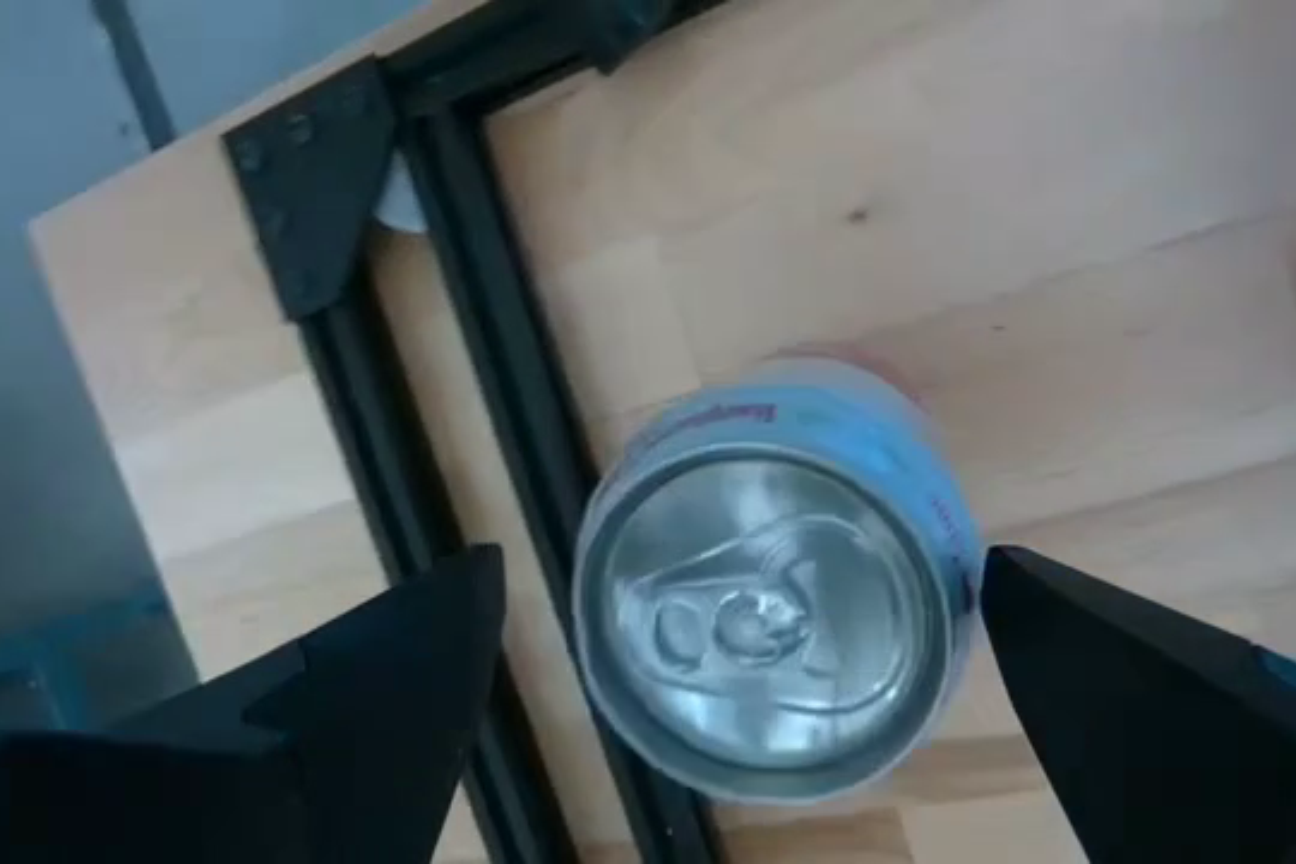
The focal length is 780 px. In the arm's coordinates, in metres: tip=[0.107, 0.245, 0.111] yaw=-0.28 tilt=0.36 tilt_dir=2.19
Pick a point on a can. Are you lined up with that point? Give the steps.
Can: at (776, 591)
Where the gripper would land: (743, 571)
Offset right in the picture ≈ 0.005 m
Offset up in the picture ≈ -0.003 m
Picture right, in the arm's axes = (cos(yaw), sin(yaw)) = (cos(-0.28), sin(-0.28)) = (0.961, -0.276)
Picture up, in the arm's axes = (-sin(yaw), cos(yaw)) = (0.276, 0.961)
Move = offset right × picture right + offset up × picture up = 0.005 × (0.961, -0.276) + (-0.003) × (0.276, 0.961) = (0.004, -0.004) m
Goal = tip + move = (0.107, 0.245) + (0.004, -0.004) = (0.111, 0.241) m
Length of the move = √(0.004² + (-0.004)²) = 0.006 m
Lined up (within 0.02 m)? 0.006 < 0.02, so yes
